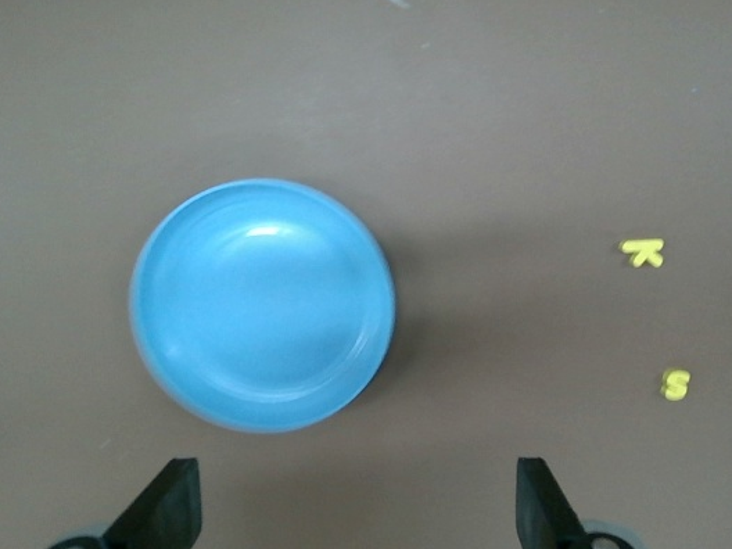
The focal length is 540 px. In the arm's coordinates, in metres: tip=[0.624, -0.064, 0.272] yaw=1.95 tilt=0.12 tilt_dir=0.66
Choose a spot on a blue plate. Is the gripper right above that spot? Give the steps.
Blue plate: pixel (265, 302)
Where the gripper would land: (369, 280)
Gap right in the image ~ -0.084 m
Gap up in the image ~ -0.018 m
Image right, in the arm's axes = (cos(yaw), sin(yaw)) = (cos(1.95), sin(1.95)) = (-0.370, 0.929)
Image up, in the arm's axes = (-sin(yaw), cos(yaw)) = (-0.929, -0.370)
Move = gap right * image right + gap up * image up = -0.084 * (-0.370, 0.929) + (-0.018) * (-0.929, -0.370) = (0.048, -0.071) m
New position = tip + move = (0.624, -0.064) + (0.048, -0.071) = (0.672, -0.135) m
Distance to move = sqrt(0.048**2 + (-0.071)**2) = 0.086 m
Lined up (within 0.02 m)? 0.086 >= 0.02, so no
